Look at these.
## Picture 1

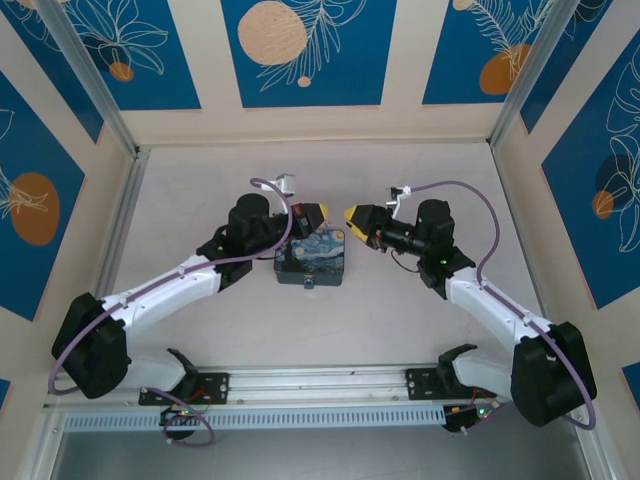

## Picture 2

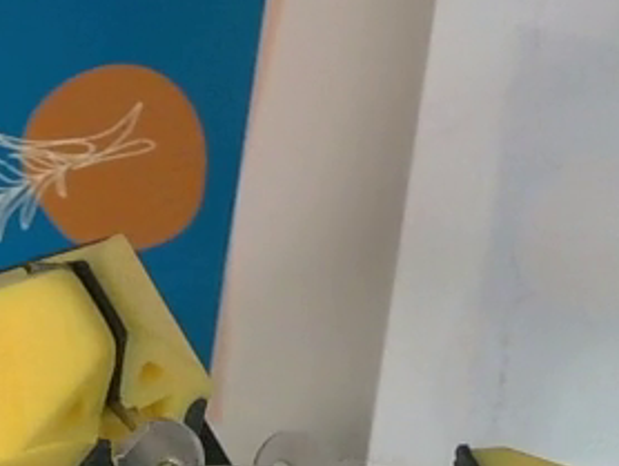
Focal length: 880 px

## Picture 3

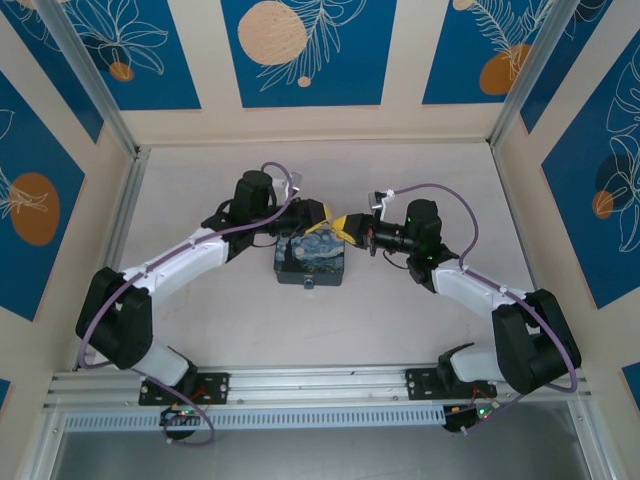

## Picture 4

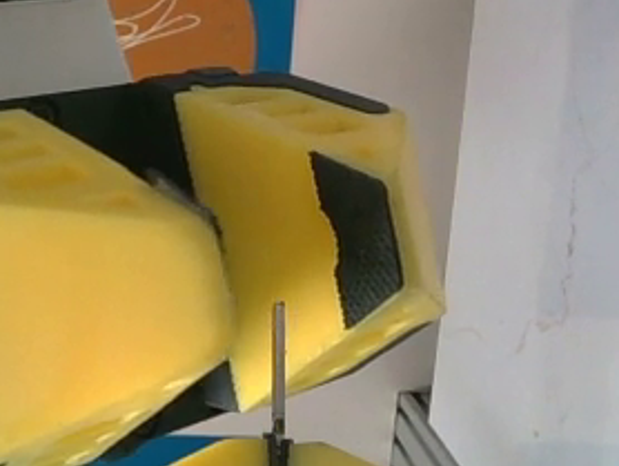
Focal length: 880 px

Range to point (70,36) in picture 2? About 28.7 in
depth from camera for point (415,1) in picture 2 About 31.5 in
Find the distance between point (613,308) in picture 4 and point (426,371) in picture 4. About 14.4 in
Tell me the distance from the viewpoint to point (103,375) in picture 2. About 5.0 in
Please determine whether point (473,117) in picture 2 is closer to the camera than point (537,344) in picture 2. No
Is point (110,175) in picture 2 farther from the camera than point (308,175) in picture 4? Yes
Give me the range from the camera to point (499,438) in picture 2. About 21.2 in
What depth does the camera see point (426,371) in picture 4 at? About 31.9 in
